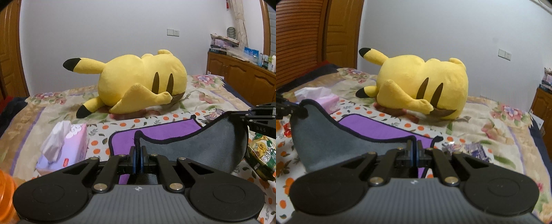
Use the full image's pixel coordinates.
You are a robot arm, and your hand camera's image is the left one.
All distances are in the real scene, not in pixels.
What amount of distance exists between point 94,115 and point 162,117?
269 mm

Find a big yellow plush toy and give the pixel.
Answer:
(138, 82)

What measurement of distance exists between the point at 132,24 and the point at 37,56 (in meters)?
1.22

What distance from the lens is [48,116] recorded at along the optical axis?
473mm

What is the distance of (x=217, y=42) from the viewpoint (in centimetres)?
128.7

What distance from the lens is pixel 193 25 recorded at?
1267mm

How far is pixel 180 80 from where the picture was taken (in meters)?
0.49

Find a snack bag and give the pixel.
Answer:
[262, 155]

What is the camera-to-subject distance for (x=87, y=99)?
0.63m

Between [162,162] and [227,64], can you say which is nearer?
[162,162]

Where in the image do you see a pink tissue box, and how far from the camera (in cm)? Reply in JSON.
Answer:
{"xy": [68, 146], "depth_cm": 23.8}

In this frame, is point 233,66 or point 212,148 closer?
point 212,148

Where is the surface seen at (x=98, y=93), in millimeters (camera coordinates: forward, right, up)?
(487, -160, 102)

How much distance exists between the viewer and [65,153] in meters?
0.22

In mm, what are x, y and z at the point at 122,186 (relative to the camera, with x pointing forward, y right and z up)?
(61, -9, -35)

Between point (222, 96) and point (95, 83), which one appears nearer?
point (222, 96)

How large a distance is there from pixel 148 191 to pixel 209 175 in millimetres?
39

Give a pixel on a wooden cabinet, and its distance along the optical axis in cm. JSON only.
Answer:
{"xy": [241, 75], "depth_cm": 103.6}

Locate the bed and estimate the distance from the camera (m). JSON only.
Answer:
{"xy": [156, 118], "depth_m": 0.438}

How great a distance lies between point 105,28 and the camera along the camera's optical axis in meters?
1.13

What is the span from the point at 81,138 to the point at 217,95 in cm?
76.6

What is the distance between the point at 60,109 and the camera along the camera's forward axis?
1.757 feet

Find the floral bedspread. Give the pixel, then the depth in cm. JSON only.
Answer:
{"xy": [207, 93], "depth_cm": 68.8}
